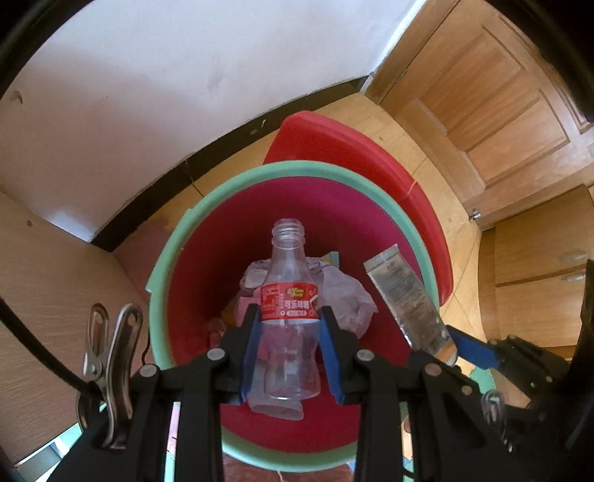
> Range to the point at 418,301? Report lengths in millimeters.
131 mm
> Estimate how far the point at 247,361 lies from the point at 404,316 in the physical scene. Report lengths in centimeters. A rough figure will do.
10 cm
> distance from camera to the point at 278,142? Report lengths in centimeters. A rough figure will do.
25 cm
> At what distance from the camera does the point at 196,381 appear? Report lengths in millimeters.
61 mm
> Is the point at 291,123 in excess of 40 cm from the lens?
no
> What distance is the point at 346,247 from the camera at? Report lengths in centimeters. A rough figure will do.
28 cm
